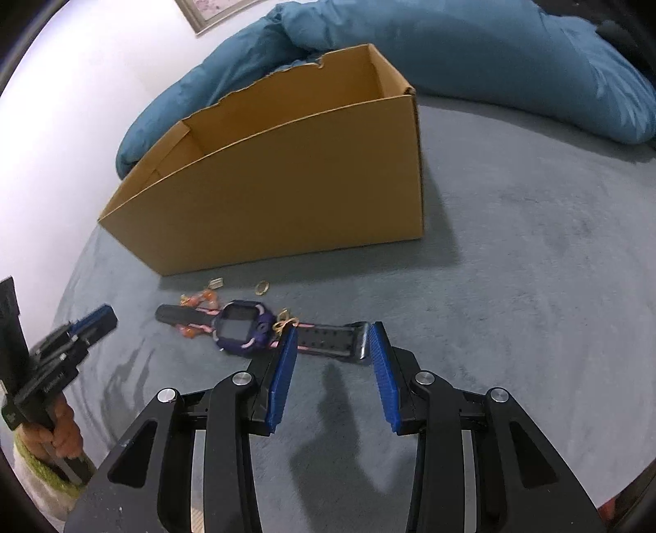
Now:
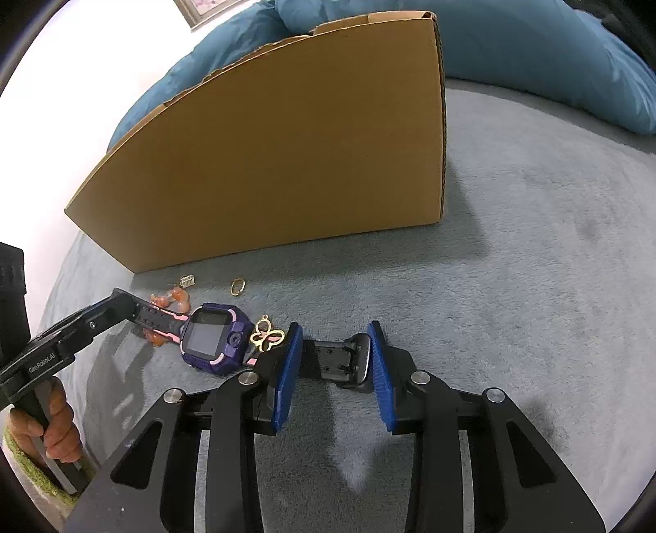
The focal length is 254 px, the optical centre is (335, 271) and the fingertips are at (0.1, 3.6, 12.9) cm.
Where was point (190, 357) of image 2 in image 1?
[223, 343]
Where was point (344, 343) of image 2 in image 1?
[346, 327]
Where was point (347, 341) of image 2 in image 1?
[349, 326]
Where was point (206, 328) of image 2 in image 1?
[237, 319]
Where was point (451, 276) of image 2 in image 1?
[430, 279]
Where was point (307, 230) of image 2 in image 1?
[318, 242]
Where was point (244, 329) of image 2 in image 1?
[270, 319]
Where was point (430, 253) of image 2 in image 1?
[414, 262]
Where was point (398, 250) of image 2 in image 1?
[390, 259]
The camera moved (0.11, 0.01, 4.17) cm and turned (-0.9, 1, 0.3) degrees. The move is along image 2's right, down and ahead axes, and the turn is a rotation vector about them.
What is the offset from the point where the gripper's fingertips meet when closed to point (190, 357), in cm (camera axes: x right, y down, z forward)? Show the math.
Same point in image 1: (223, 343)
Lens distortion: too large to triangulate
Estimated depth ≈ 12.5 cm
Right of the camera ≈ -8.5 cm
Down from the camera ≈ 5.1 cm
Offset = (right, down, depth) - fingertips = (-8.5, 5.1, 12.5) - (0.1, 3.6, 12.9) = (-8.6, 1.5, -0.4) cm
Would closing now pinch that exact spot? no
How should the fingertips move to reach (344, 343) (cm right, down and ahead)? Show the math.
Same point in image 1: (346, 327)
Lens distortion: small
Corrected for the turn = (346, 327) rotated by (0.9, -1, -0.3) degrees = (342, 323)
Parallax in y = 323 - 343 = -20 px
Pixels from centre = 323 - 271 = 52 px
Depth = (focal length * move down - pixels from centre * move ahead) / parallax = (254 * 0.01 - 52 * 4.17) / (-20) = (2.54 - 216.84) / (-20) = -214.3 / (-20) = 10.7 cm
Right of the camera = (x - centre x) * depth / focal length = (344 - 335) * 10.7 / 254 = 0.4 cm
Down from the camera = (y - centre y) * depth / focal length = (343 - 271) * 10.7 / 254 = 3.0 cm
Offset = (right, down, depth) - fingertips = (0.4, 3.0, 10.7) - (0.1, 3.6, 12.9) = (0.3, -0.6, -2.2) cm
Would closing now pinch that exact spot? maybe
